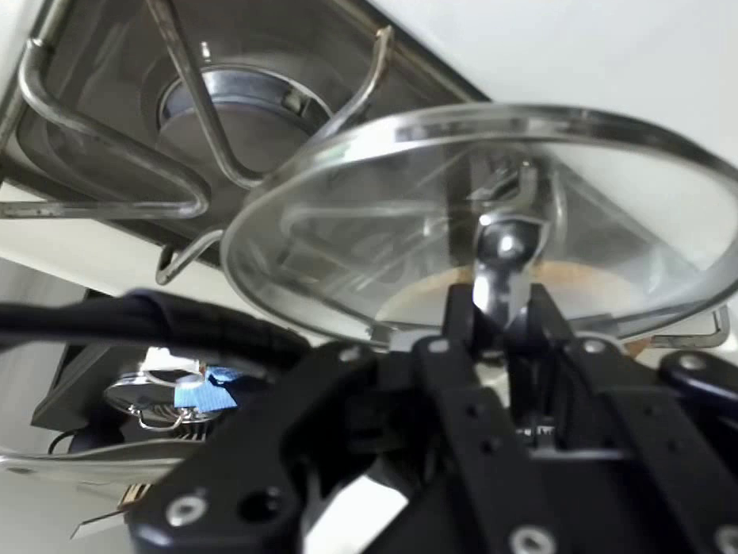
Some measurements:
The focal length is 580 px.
* **the surface at (x=273, y=485) distance to camera:** 89 mm
* **the surface at (x=476, y=43) distance from lens:** 255 mm
* **the surface at (x=93, y=36) camera range:** 259 mm
* **the surface at (x=315, y=29) distance from viewpoint:** 258 mm
* **the surface at (x=532, y=58) behind the surface at (x=303, y=266) (depth):** 52 mm
* **estimated depth of the surface at (x=197, y=252):** 342 mm
